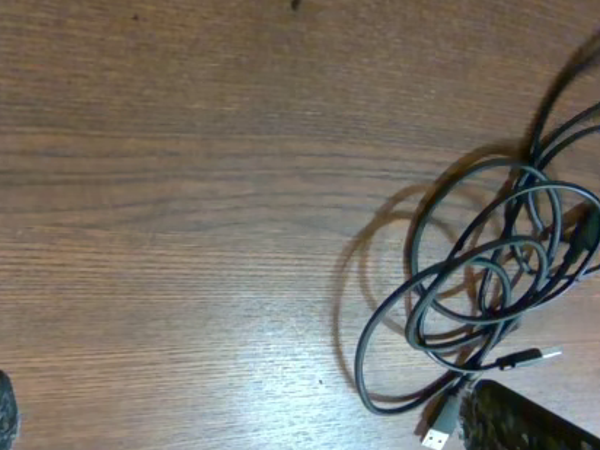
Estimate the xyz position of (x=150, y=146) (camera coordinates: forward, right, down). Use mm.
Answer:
(169, -55, -29)

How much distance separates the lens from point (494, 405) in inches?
3.60

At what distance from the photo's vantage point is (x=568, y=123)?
0.253 m

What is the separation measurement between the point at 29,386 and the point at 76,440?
0.036m

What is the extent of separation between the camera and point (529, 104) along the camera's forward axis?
239mm

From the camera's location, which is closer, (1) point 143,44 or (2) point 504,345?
(1) point 143,44

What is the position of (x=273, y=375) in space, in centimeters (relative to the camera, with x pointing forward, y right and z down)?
(23.0, -1.4, 7.3)

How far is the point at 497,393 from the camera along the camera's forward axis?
0.091 meters

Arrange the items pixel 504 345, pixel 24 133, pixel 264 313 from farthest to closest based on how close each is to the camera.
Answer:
1. pixel 504 345
2. pixel 264 313
3. pixel 24 133

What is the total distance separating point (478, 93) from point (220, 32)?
123mm

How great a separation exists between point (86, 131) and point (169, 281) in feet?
0.222

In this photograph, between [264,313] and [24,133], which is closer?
[24,133]

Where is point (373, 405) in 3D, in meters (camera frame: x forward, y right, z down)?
(0.266, 0.040, 0.100)

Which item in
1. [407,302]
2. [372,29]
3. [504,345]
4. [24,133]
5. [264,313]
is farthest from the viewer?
[504,345]

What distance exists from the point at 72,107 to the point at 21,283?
0.068 meters

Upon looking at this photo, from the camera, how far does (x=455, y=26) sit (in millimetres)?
207

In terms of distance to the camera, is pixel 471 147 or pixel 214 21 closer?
pixel 214 21

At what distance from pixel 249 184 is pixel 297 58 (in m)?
0.051

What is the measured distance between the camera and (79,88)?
15.3 centimetres

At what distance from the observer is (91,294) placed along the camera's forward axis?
0.178 m

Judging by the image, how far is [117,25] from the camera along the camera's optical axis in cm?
15.2

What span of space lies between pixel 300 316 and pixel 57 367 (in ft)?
0.355

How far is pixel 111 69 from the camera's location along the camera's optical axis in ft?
0.510
